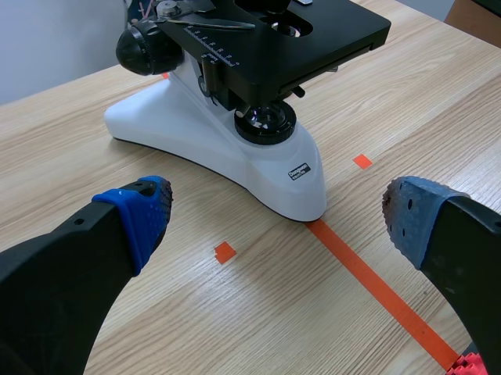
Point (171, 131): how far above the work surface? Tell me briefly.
Point (171, 131) is 2.0 inches above the work surface.
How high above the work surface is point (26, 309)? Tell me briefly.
Relative to the work surface, the height of point (26, 309) is 9.3 inches.
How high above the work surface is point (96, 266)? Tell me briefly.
Point (96, 266) is 8.7 inches above the work surface.
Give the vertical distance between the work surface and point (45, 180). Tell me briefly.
Relative to the work surface, the height of point (45, 180) is 0.0 inches.
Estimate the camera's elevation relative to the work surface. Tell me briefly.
The lens's height over the work surface is 11.9 inches.
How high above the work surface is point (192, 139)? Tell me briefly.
Measured up from the work surface, point (192, 139) is at 2.1 inches.
